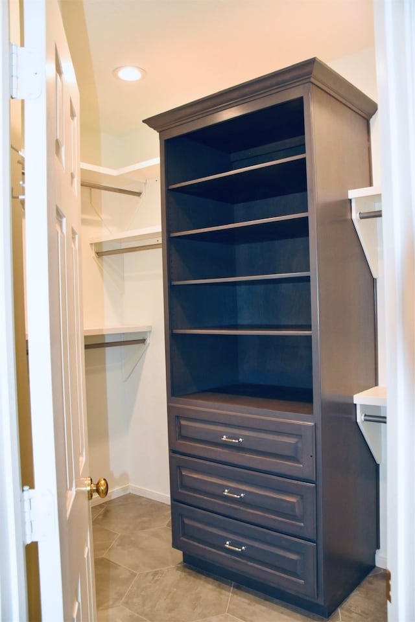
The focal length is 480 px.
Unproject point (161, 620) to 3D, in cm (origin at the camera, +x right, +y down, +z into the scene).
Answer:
(-19, 130, 200)

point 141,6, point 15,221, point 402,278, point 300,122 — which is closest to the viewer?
point 402,278

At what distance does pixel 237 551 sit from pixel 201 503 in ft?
0.87

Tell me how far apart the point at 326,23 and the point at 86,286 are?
2095mm

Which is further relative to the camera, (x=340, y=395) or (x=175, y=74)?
(x=175, y=74)

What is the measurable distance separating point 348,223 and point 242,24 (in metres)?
0.96

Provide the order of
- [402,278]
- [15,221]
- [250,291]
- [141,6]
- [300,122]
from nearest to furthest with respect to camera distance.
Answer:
1. [402,278]
2. [15,221]
3. [141,6]
4. [300,122]
5. [250,291]

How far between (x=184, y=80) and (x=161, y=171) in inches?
22.7

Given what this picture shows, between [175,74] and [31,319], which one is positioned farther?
[175,74]

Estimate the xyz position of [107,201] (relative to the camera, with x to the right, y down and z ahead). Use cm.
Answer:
(-71, -78, 339)

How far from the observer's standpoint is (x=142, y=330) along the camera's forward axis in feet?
10.4

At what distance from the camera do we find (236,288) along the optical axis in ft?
9.02

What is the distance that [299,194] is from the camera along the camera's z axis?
2482mm

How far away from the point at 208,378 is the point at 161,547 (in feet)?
3.22

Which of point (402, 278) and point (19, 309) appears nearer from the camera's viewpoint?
point (402, 278)

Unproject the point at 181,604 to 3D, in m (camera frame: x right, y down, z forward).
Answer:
(-0.11, 1.30, 2.10)

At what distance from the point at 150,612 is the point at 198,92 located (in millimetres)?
2668

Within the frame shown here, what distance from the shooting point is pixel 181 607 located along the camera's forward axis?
2.08 m

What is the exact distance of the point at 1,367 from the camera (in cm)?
75

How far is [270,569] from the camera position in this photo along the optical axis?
6.66 ft

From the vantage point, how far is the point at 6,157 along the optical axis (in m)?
0.77

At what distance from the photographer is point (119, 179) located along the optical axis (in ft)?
10.0

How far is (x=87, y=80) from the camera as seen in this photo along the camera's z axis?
2.50 metres
